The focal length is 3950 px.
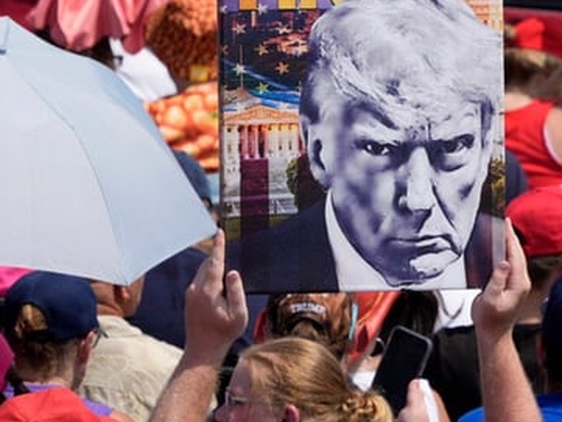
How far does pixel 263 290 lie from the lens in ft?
22.7

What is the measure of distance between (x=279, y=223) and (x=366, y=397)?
1331 mm

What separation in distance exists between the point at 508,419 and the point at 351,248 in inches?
20.2

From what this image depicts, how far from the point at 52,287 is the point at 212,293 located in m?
2.50

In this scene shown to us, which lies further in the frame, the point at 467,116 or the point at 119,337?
the point at 119,337

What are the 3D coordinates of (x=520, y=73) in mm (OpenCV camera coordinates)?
(921, -527, 15171)

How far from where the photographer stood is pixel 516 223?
36.0 feet

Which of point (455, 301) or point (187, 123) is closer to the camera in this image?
point (455, 301)

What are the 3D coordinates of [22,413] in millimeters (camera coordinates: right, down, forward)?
(-453, 355, 6936)

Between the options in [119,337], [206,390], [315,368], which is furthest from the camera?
[119,337]

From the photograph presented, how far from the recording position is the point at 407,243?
279 inches

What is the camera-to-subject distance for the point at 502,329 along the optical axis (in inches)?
267

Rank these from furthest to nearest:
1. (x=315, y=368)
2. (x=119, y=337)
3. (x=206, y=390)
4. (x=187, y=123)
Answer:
(x=187, y=123), (x=119, y=337), (x=315, y=368), (x=206, y=390)

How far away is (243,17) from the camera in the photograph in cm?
694

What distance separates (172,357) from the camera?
33.4 feet

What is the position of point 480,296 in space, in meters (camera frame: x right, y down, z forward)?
(0.35, 0.15, 6.86)

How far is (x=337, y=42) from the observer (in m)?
6.96

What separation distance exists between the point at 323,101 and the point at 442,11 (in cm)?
27

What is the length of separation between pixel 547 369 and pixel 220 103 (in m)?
2.54

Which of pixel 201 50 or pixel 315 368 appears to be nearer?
pixel 315 368

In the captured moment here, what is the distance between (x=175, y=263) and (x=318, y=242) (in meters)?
4.36

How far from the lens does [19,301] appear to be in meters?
9.29

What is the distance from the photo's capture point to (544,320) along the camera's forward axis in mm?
9359
